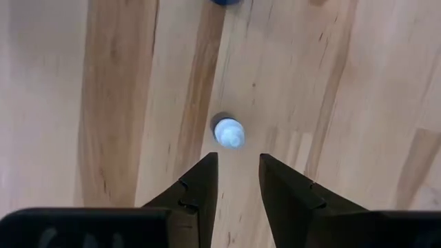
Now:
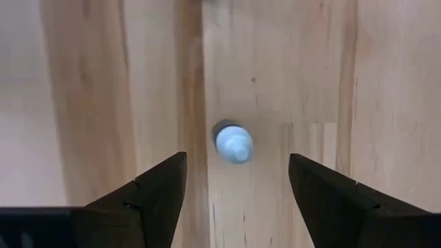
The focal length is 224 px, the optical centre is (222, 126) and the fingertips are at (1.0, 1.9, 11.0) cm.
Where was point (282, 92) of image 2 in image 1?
[275, 100]
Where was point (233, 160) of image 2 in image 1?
[228, 145]
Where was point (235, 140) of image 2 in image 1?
[231, 131]
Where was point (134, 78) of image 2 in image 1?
[155, 63]
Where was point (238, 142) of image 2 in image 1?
[234, 133]
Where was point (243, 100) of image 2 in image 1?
[242, 99]
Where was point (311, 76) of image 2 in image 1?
[301, 92]
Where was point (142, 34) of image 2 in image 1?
[171, 27]
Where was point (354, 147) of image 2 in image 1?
[323, 157]
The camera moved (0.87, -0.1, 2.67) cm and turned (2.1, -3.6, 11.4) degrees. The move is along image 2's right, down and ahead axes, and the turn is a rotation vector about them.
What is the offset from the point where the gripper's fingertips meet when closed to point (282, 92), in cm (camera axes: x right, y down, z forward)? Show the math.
Match in image 1: (275, 100)
Lens distortion: small
With the camera's turn undone = (275, 100) rotated by (-2.1, 3.6, -11.4) degrees = (284, 96)
Parallax in y = 96 − 92 = 4 px, too small to triangulate
Estimated depth ≈ 14.3 cm
Right of the camera = (x − centre x) × depth / focal length = (282 − 222) × 14.3 / 224 = 3.8 cm
Down from the camera = (y − centre y) × depth / focal length = (92 − 126) × 14.3 / 224 = -2.2 cm
Offset = (right, down, depth) − fingertips = (3.8, -2.2, 14.3) − (1.0, 1.9, 11.0) = (2.8, -4.1, 3.3) cm
If I closed now, would that point be between the fingertips? no
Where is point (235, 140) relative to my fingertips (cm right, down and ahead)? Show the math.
Match in image 1: (231, 131)
Lens distortion: small
With the camera's turn undone = (231, 131) rotated by (-2.1, 3.6, -11.4) degrees = (247, 136)
Parallax in x = 247 − 235 = 12 px
Pixels from centre = 247 − 222 = 25 px
Depth = (focal length × move right − pixels from centre × move ahead) / parallax = (224 × 0.87 − 25 × 2.67) / 12 = (194.88 − 66.75) / 12 = 128.13 / 12 = 10.7 cm
Right of the camera = (x − centre x) × depth / focal length = (235 − 222) × 10.7 / 224 = 0.6 cm
Down from the camera = (y − centre y) × depth / focal length = (140 − 126) × 10.7 / 224 = 0.7 cm
Offset = (right, down, depth) − fingertips = (0.6, 0.7, 10.7) − (1.0, 1.9, 11.0) = (-0.4, -1.2, -0.3) cm
If I closed now, would that point be between the fingertips? maybe
